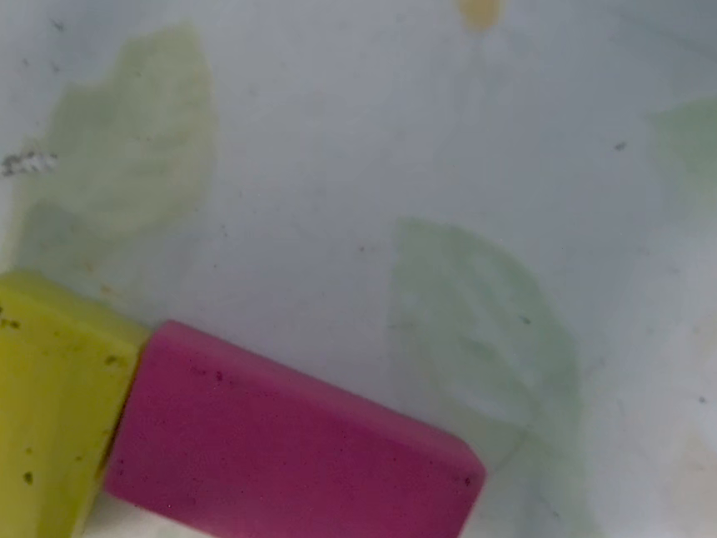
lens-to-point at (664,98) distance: 10.7 cm
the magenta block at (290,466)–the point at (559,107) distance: 7.2 cm
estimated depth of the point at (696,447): 11.6 cm
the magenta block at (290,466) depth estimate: 9.1 cm
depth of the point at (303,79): 9.8 cm
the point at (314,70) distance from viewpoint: 9.8 cm
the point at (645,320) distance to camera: 11.2 cm
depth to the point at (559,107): 10.5 cm
